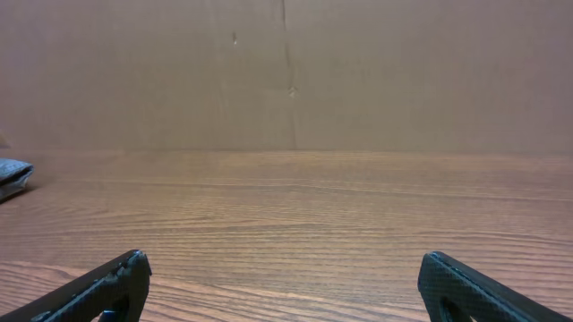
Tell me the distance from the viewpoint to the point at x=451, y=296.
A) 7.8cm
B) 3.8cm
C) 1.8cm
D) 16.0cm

A) 7.8cm

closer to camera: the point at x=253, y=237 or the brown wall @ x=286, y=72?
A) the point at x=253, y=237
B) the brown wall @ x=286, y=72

A) the point at x=253, y=237

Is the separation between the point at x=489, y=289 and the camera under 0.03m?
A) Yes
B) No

B) No

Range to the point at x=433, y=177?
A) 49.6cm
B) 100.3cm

A) 49.6cm

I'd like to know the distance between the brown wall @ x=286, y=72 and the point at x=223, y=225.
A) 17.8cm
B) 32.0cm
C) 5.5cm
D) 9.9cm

B) 32.0cm

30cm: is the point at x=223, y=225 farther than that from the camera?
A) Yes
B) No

A) Yes

